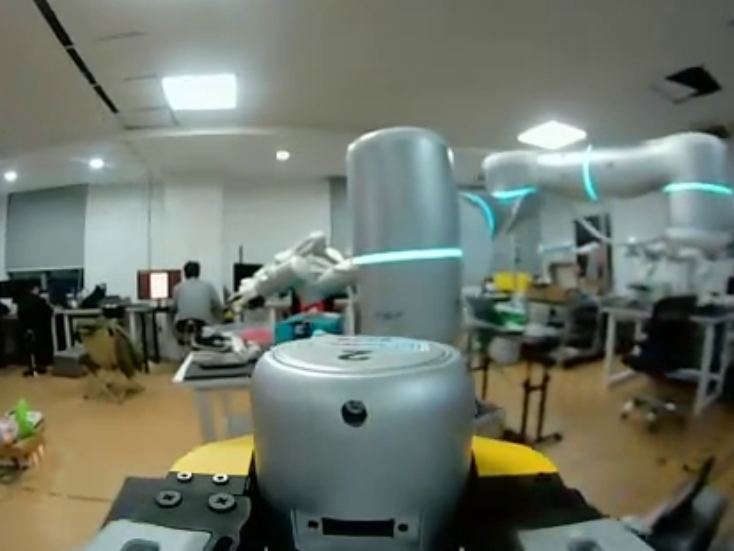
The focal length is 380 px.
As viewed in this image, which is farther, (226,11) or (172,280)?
(172,280)

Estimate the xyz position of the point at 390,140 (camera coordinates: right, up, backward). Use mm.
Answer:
(20, 114, -302)

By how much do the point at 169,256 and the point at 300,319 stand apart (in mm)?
3612

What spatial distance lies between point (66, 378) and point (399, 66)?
181.86 inches

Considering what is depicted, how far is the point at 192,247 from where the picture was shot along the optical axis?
4.364 metres

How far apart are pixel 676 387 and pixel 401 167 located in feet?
11.845

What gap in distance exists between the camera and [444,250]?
0.994 ft

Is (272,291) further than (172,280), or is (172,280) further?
(172,280)

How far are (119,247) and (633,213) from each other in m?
6.856

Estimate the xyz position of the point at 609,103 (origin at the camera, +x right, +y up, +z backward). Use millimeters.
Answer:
(2258, 1620, -2715)

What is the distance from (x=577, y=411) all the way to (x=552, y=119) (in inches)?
110.46

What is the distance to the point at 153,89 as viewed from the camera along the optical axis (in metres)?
2.420

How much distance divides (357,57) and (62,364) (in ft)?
14.436

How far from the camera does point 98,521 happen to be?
1.116 m

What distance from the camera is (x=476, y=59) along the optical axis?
7.803ft

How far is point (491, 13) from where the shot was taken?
1.791 metres

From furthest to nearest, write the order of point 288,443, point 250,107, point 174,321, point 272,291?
point 174,321 → point 250,107 → point 272,291 → point 288,443

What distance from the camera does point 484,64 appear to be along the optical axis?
2440 mm

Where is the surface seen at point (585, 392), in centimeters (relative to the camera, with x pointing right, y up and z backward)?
(191.4, -102.2, -277.7)

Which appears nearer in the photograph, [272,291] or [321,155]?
[272,291]

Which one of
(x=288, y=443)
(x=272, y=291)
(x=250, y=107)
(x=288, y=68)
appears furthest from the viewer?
(x=250, y=107)

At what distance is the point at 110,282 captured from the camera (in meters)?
4.039

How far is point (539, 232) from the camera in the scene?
16.028 ft
